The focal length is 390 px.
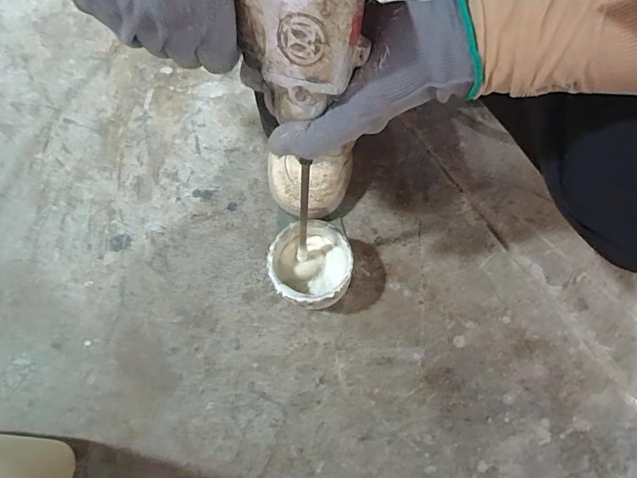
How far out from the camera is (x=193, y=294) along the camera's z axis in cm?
42.0

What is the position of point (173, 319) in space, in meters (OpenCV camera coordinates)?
(-0.155, 0.086, 0.412)

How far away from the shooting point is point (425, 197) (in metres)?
0.45

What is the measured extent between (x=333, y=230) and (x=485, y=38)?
0.708ft

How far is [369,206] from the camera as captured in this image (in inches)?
17.52

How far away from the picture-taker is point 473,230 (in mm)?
436

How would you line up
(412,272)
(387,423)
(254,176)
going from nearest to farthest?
(387,423) < (412,272) < (254,176)

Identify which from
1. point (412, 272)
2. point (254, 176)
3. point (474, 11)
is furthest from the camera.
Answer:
point (254, 176)

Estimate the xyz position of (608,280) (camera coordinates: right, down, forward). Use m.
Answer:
(0.309, 0.044, 0.411)

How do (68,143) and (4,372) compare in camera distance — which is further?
(68,143)

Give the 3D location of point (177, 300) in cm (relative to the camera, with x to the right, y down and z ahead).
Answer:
(-15.3, 6.7, 41.8)

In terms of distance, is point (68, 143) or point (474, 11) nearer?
point (474, 11)

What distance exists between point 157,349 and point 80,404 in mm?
90

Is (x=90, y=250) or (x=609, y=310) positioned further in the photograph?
(x=90, y=250)

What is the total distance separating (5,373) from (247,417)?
26.1 centimetres

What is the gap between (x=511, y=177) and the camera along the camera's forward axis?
0.45 m

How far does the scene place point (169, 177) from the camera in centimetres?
46.8

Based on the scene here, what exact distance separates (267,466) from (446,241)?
29.4 centimetres

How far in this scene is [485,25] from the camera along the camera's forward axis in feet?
0.69

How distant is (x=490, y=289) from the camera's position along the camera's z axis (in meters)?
0.41

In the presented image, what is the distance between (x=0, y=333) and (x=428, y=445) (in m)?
0.46

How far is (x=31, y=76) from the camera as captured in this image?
20.79 inches

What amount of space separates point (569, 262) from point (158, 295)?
45.1 cm
